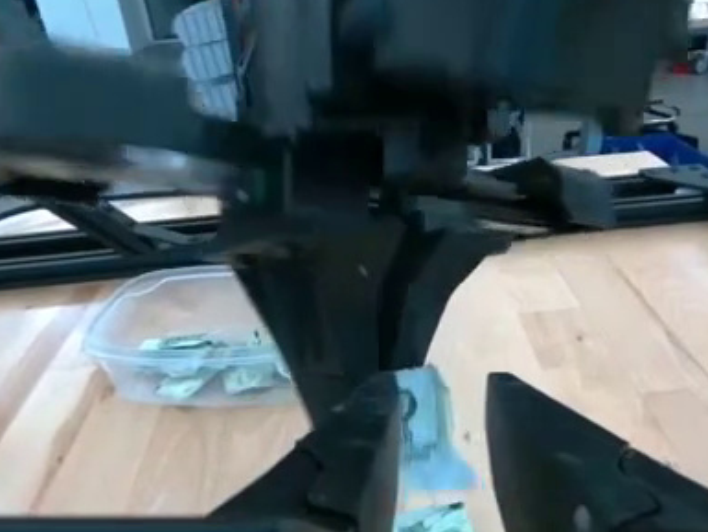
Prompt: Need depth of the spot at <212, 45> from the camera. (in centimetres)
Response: Around 239.0 cm.

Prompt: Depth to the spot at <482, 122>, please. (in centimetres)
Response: Around 16.0 cm.

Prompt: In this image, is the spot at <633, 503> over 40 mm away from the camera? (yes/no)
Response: Yes.

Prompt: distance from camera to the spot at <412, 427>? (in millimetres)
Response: Around 159 mm.

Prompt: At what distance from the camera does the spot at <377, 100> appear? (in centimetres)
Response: Around 14.7 cm.

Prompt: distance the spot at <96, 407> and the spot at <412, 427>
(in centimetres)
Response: Around 28.4 cm.

